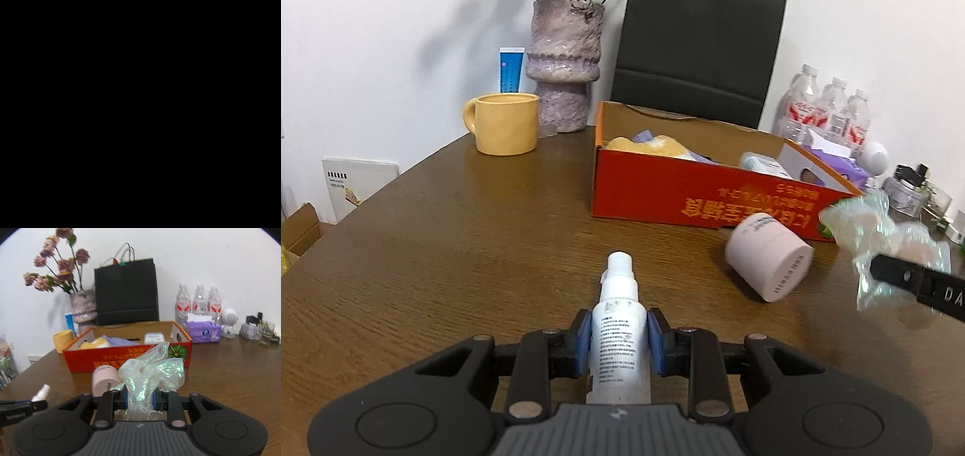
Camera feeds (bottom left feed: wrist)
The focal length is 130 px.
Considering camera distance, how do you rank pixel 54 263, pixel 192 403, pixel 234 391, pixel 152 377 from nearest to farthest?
pixel 192 403
pixel 152 377
pixel 234 391
pixel 54 263

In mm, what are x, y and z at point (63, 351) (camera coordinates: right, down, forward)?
(-203, -8, 303)

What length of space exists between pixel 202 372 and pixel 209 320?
281 mm

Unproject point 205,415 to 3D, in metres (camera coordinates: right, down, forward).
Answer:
(0.035, 0.033, 0.058)

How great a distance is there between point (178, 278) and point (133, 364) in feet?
1.763

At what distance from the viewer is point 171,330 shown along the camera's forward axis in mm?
500

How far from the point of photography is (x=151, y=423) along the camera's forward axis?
5.7cm

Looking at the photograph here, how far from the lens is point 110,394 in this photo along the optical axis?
90 millimetres

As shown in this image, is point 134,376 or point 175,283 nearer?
point 134,376

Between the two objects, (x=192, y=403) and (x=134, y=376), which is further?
(x=134, y=376)

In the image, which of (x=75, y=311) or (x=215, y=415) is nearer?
(x=215, y=415)

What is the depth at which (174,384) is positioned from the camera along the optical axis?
0.129 metres

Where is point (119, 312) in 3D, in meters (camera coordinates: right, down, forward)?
(-0.084, -0.171, 0.502)

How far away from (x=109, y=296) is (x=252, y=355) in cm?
58.5

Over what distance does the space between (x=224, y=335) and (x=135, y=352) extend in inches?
18.00

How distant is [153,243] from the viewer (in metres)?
0.437

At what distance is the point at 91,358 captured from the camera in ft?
1.012

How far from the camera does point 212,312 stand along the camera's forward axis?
1.605 feet

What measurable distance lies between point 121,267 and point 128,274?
44mm

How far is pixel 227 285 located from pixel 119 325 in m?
0.551

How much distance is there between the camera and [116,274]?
439 millimetres

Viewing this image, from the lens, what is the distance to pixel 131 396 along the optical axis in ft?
0.373

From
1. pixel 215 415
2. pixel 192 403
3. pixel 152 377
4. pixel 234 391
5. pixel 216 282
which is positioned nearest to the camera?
pixel 215 415
